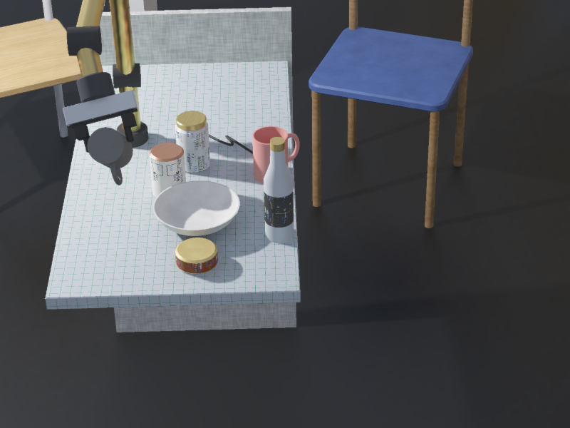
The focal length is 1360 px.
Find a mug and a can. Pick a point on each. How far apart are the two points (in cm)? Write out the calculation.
Mug: at (110, 150), depth ≈ 248.3 cm
Can: at (197, 255), depth ≈ 272.2 cm
Offset in the image plane ≈ 24.4 cm
Depth offset = 272.2 - 248.3 = 23.9 cm
Straight-line distance = sqrt(offset in the image plane^2 + depth offset^2) = sqrt(24.4^2 + 23.9^2) = 34.2 cm
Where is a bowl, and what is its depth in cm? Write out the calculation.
Pixel: (196, 207)
Opposite edges: (153, 208), (238, 208)
Span in the image = 238 - 153 = 85 px
Real span ≈ 17.9 cm
Depth = focal length * real span / span in the image = 1360 * 17.9 / 85 = 286.4 cm
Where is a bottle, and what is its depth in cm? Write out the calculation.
Pixel: (278, 195)
Opposite edges: (263, 190), (293, 189)
Span in the image = sqrt((293 - 263)^2 + (190 - 189)^2) = 30 px
Real span ≈ 5.9 cm
Depth = focal length * real span / span in the image = 1360 * 5.9 / 30 = 267.5 cm
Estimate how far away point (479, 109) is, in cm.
494.7
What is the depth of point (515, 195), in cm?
449.2
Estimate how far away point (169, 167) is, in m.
2.89
